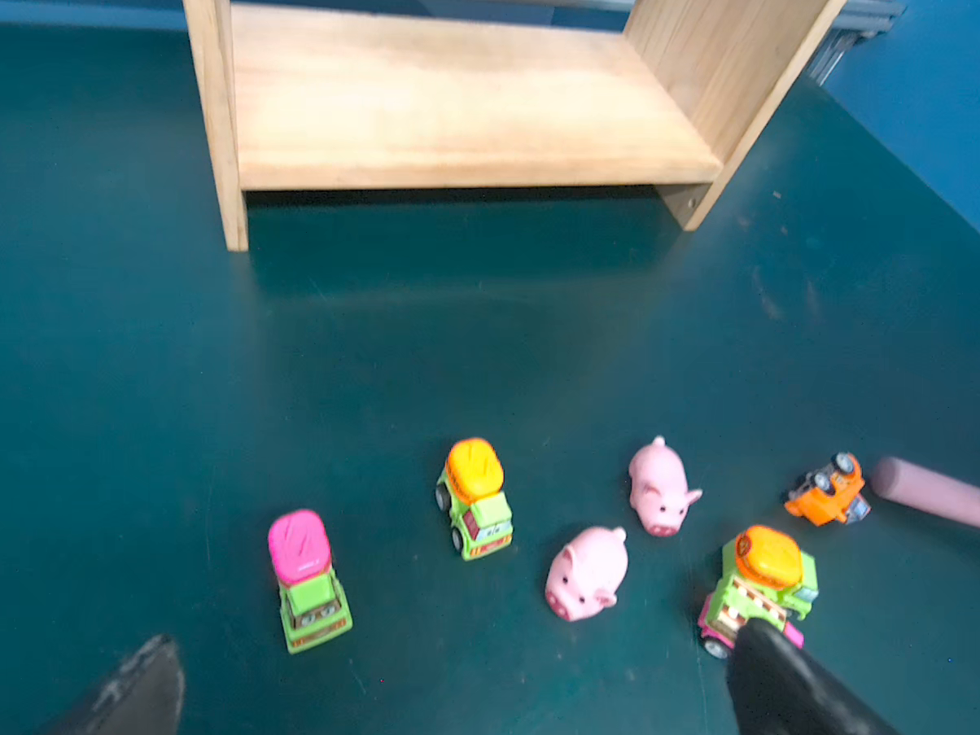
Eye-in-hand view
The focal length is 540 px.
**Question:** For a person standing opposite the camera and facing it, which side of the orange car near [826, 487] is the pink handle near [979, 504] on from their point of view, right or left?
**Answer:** left

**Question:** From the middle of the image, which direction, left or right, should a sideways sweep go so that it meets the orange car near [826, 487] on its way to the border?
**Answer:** right

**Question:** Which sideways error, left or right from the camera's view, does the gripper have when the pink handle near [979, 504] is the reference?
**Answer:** left

